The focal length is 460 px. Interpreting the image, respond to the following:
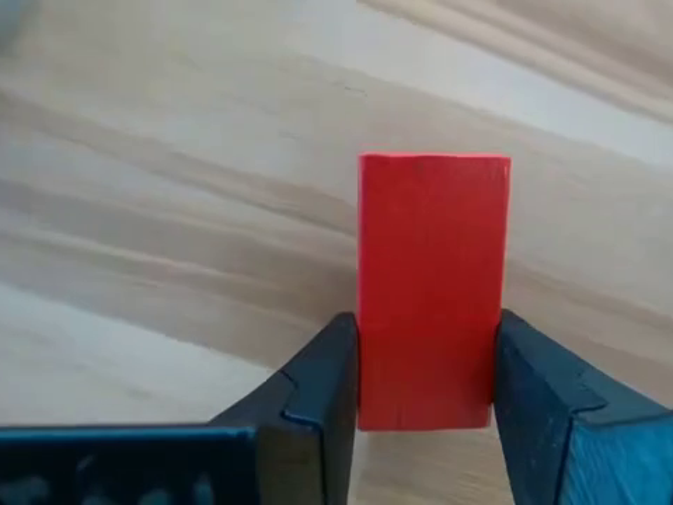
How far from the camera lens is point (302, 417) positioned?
0.201 ft

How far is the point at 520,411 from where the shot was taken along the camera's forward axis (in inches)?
2.99

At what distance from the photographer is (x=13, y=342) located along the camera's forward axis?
15.3 cm

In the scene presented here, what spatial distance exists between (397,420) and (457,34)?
0.103 metres

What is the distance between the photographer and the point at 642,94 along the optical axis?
0.389 feet

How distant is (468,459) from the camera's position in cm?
13.5

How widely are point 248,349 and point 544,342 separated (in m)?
0.089

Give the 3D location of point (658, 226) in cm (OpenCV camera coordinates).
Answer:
(9.2, -0.7, 12.1)

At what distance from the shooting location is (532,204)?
125mm

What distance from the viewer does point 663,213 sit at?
0.397 feet

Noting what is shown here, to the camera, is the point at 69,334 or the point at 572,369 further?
the point at 69,334

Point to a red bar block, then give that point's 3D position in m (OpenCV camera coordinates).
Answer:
(431, 281), at (0.019, 0.006, 0.091)

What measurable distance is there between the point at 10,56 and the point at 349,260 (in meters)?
0.117

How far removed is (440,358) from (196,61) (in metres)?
0.107

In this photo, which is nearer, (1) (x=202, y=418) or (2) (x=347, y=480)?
(2) (x=347, y=480)

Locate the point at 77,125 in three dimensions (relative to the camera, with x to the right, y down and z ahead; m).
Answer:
(-0.076, -0.038, 0.142)

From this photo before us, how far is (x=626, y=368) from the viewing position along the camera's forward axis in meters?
0.126

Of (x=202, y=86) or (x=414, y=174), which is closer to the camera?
(x=414, y=174)
